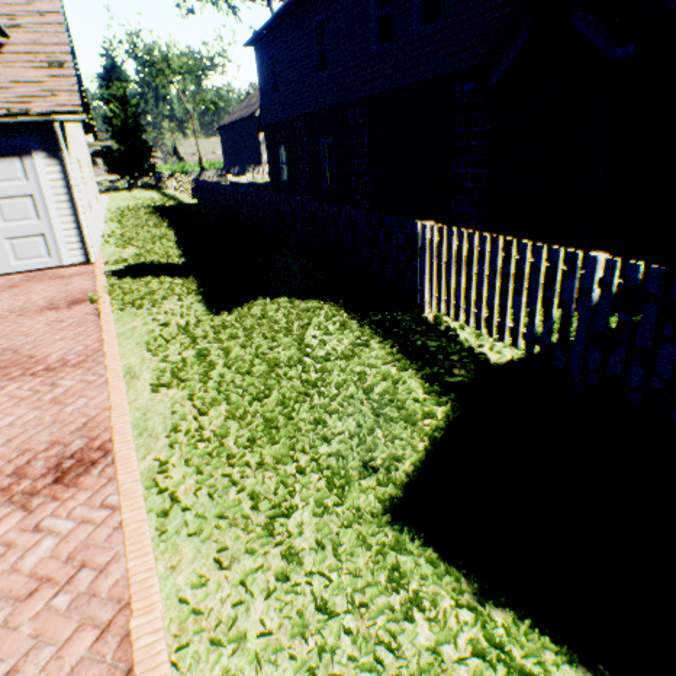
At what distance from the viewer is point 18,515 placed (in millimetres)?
3722

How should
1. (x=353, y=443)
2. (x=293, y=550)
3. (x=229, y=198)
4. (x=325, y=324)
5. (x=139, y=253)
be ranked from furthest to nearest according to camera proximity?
1. (x=229, y=198)
2. (x=139, y=253)
3. (x=325, y=324)
4. (x=353, y=443)
5. (x=293, y=550)

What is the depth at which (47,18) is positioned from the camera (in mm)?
12065

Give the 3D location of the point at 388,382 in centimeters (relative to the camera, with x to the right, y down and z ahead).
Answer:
(56, 50, 530)

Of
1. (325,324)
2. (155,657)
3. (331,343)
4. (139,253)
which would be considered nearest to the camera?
(155,657)

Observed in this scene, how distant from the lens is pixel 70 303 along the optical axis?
8807 millimetres

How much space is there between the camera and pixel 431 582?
10.4 ft

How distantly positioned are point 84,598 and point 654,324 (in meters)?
4.79

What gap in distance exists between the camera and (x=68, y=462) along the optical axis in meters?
4.33

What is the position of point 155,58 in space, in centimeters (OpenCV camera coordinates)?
(-2295, -3508, 5768)

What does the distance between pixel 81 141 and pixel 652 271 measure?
1840 centimetres

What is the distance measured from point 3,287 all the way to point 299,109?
12.2 meters

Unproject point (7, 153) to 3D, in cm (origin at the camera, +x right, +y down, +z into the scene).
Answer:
(-762, -426, 1045)

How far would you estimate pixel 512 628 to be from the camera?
2.91 metres

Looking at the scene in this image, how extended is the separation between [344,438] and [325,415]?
45 centimetres

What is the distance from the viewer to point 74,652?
2.75 metres

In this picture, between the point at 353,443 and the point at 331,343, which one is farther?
the point at 331,343

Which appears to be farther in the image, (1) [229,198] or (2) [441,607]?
(1) [229,198]

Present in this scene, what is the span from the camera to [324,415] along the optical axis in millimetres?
4823

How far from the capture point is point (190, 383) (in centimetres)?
550

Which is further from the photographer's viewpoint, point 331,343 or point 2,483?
point 331,343

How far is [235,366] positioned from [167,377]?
0.86 meters

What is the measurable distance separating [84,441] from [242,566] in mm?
2351
